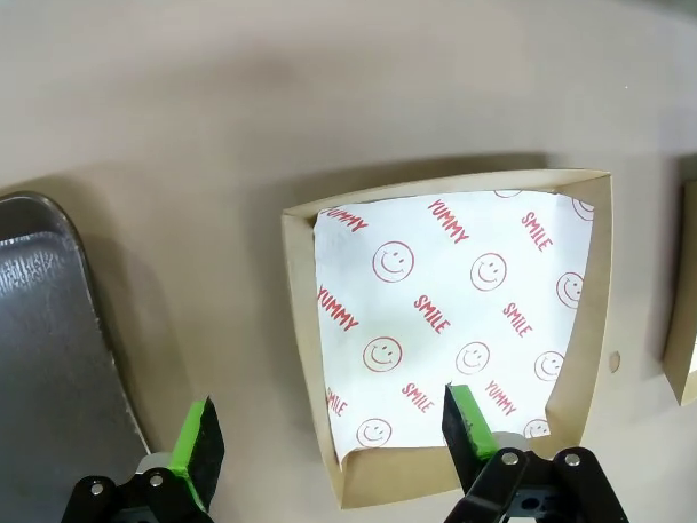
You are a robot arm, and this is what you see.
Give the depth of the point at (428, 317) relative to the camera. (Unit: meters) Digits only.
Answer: 0.183
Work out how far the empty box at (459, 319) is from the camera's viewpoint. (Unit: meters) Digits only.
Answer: 0.186
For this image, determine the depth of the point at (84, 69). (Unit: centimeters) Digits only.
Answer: 13.8
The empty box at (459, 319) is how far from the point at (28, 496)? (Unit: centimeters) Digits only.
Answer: 30.2
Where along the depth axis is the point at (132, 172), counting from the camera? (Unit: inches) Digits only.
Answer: 6.0
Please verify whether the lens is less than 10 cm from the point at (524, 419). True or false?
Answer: False.
